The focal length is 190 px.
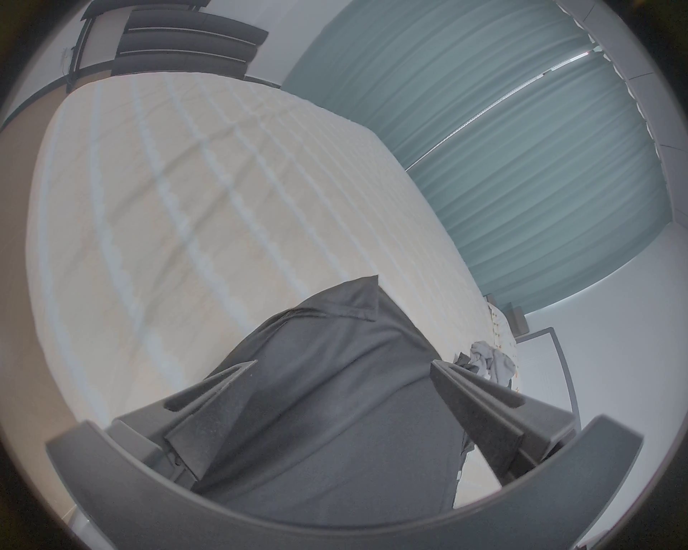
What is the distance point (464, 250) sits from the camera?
54.61 inches

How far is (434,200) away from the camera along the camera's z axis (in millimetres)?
1345

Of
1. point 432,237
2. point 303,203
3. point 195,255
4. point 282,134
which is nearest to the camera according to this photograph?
point 195,255

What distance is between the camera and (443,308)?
1.598 feet

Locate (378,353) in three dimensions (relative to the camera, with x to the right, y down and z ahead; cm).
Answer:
(5.1, 11.1, 24.6)

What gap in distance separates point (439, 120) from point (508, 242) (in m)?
1.083

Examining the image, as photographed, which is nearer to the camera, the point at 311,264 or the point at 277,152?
the point at 311,264

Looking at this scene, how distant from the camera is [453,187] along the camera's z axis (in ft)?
4.005

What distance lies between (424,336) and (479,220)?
136.9 centimetres

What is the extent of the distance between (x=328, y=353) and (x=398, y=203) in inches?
22.51

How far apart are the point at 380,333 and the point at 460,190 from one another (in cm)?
146.3

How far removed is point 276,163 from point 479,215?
1531mm

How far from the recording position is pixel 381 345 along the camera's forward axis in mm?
257

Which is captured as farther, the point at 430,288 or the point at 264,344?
the point at 430,288

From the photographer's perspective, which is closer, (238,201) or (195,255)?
(195,255)

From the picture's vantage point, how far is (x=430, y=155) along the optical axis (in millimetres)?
1194

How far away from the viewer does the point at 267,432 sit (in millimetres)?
122

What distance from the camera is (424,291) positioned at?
1.458ft

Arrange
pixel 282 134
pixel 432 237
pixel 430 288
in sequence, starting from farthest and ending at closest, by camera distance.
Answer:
1. pixel 432 237
2. pixel 430 288
3. pixel 282 134

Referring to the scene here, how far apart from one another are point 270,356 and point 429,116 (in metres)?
1.700

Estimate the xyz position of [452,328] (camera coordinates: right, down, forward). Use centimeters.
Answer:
(31.5, 15.7, 47.7)

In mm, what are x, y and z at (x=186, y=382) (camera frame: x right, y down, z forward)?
(-123, 85, 105)

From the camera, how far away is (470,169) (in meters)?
1.095
